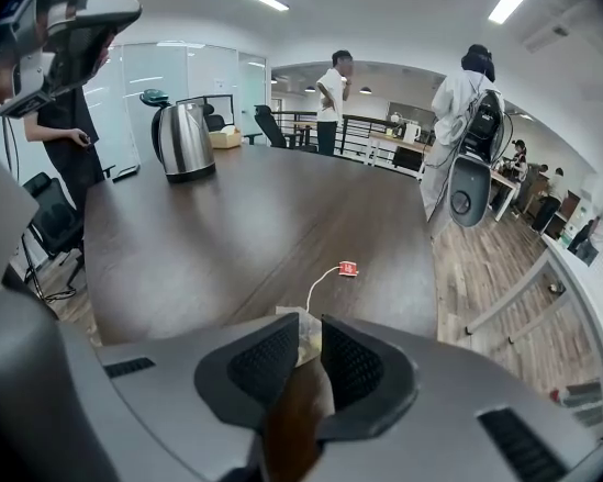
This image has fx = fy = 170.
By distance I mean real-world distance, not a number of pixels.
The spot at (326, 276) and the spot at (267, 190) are 25.5 cm apart.
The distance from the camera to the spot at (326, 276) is 18.2 cm.
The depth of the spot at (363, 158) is 361.2 cm.
